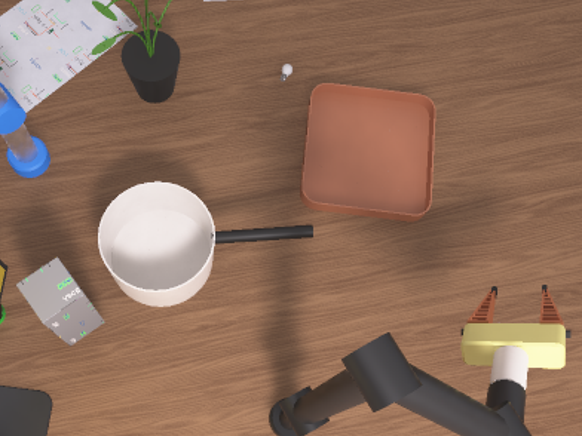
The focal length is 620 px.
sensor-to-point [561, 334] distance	0.80 metres
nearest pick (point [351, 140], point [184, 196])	Point [184, 196]
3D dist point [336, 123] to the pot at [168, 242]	0.42 metres
